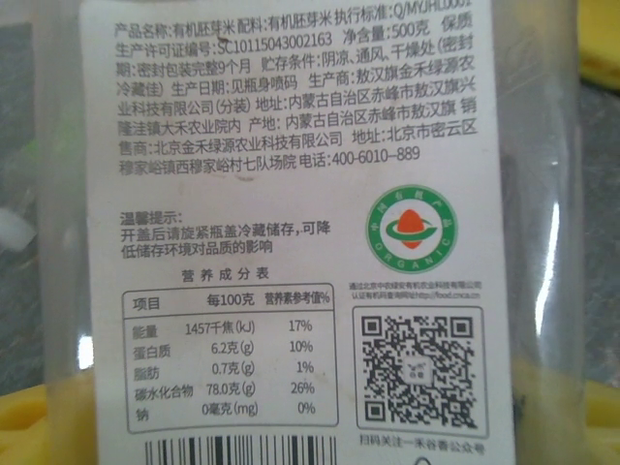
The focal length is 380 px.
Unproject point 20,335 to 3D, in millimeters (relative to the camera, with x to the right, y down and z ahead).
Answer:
(-209, 75, 277)

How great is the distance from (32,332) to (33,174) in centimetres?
14.9

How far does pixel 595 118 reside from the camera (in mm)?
515

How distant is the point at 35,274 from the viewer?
30.0 centimetres

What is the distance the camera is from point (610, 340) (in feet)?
1.145

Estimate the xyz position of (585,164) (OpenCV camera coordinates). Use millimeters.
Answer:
(346, -85, 465)

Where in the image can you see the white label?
[291,242]

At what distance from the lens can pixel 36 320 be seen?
28.4cm

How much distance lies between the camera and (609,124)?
513 millimetres

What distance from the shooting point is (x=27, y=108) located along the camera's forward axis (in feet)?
1.240

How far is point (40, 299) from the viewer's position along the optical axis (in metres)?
0.292

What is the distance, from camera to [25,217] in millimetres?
322
